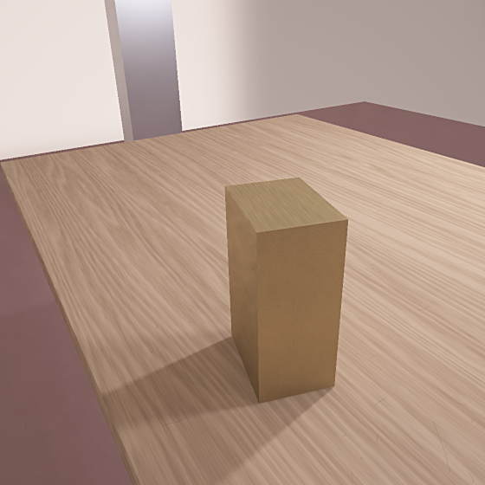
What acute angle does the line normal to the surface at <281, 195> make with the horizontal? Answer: 90°
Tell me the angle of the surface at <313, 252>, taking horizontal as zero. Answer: 90°
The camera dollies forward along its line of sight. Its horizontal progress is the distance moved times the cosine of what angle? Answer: 27°
